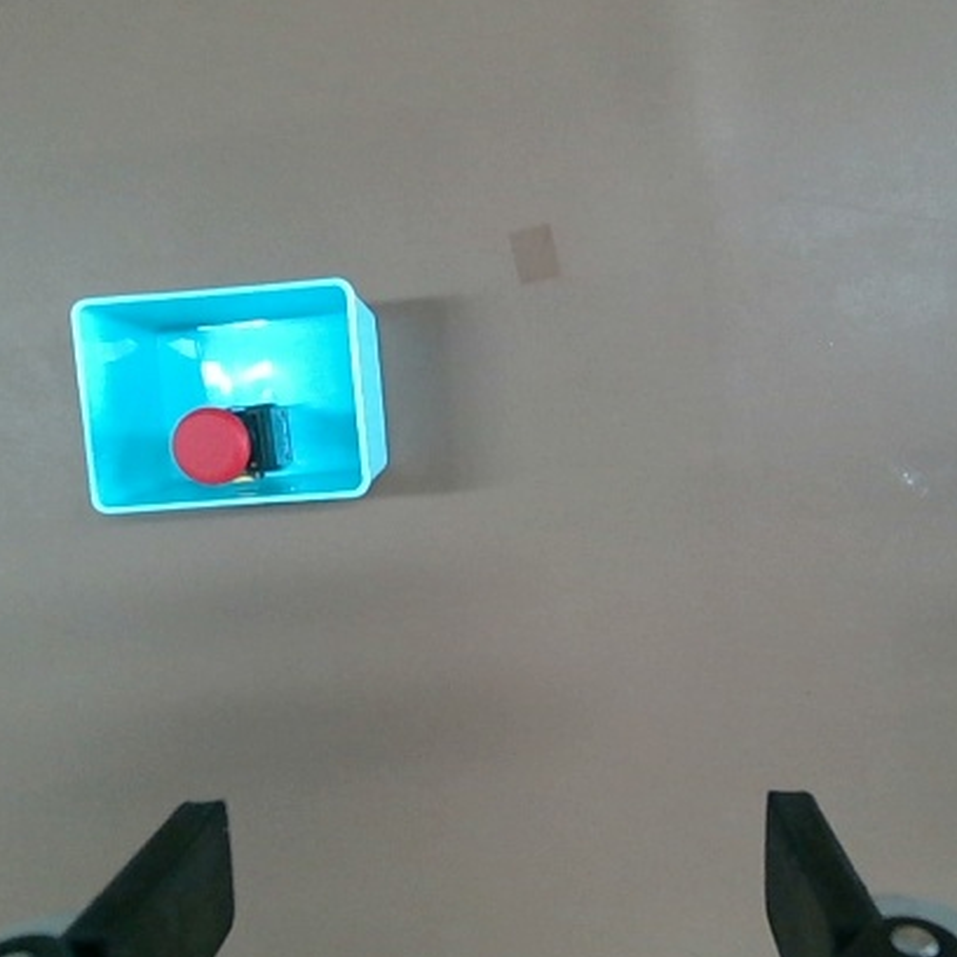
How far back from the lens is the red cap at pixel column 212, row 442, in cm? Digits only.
44.4

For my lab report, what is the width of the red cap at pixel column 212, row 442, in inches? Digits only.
1.6

